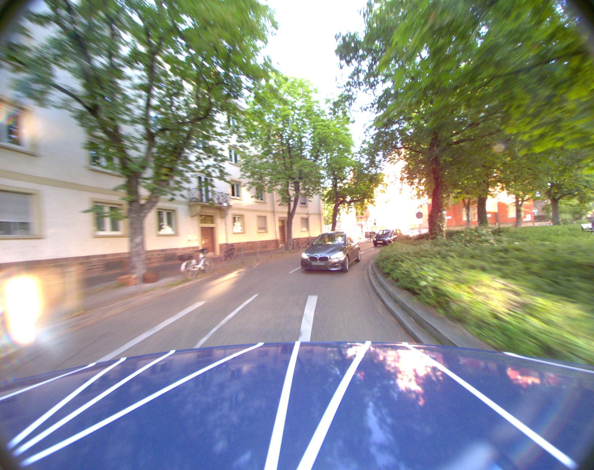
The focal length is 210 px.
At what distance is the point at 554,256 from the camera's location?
15.7ft

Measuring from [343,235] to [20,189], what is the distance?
477 inches

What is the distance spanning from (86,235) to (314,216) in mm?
21465

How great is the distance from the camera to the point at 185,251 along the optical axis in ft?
45.1

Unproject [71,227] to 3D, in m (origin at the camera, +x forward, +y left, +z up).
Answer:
(8.58, 9.33, 0.41)

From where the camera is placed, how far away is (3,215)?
6.94m

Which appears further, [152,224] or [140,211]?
[152,224]

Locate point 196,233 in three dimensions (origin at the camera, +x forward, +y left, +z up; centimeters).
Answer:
(1471, 714, 29)

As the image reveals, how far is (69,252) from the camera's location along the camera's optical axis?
8.47 m

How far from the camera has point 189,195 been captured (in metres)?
14.3

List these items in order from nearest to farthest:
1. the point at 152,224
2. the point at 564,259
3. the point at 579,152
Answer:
the point at 579,152 → the point at 564,259 → the point at 152,224

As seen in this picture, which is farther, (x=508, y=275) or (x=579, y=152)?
(x=508, y=275)

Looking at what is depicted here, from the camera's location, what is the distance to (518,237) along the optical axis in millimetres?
9710

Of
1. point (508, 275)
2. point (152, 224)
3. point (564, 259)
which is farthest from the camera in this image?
point (152, 224)

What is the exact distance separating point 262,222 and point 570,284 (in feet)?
63.7

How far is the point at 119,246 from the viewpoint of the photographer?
33.7 ft

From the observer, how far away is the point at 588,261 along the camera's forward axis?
443 cm

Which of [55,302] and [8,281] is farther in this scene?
[8,281]

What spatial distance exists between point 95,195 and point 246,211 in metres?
10.6

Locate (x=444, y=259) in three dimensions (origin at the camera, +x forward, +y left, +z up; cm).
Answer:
(519, -362, -54)

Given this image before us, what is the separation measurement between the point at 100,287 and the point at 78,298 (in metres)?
1.75

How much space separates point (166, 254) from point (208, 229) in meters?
3.82

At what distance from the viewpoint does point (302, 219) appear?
84.8 ft
